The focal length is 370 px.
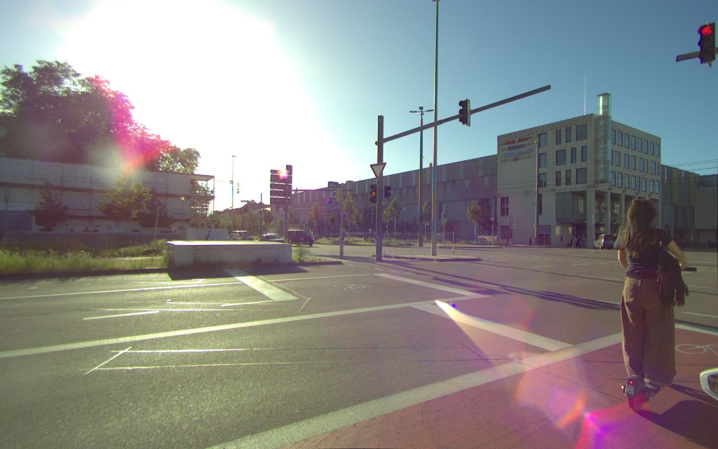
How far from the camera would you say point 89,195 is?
40.5 meters

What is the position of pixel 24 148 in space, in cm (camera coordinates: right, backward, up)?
(-3986, -4358, 896)

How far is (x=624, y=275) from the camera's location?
3317 millimetres

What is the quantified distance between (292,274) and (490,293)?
5370 millimetres

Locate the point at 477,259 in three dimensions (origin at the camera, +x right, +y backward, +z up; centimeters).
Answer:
(529, -1683, -144)

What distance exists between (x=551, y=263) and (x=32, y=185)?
47.8m

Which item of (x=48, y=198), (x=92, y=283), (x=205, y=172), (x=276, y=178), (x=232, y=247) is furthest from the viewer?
(x=205, y=172)

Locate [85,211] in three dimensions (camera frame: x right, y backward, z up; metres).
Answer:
(-30.30, -40.31, 1.69)

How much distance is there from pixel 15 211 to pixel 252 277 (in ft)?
133

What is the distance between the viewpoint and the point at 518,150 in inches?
2757

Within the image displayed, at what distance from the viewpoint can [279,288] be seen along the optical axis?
27.1ft

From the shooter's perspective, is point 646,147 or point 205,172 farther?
point 646,147

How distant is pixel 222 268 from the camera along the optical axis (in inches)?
455

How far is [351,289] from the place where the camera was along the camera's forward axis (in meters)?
8.35

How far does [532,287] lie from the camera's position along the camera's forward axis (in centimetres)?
920

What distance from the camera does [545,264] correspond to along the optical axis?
1565cm

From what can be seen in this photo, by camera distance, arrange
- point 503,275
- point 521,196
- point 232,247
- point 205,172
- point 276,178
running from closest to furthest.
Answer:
1. point 503,275
2. point 232,247
3. point 276,178
4. point 205,172
5. point 521,196

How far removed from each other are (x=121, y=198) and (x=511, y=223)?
2397 inches

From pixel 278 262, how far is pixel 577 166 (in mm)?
63331

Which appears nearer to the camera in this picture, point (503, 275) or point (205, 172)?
point (503, 275)

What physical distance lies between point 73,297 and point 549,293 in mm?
9853

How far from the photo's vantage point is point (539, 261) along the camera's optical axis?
16.8 meters
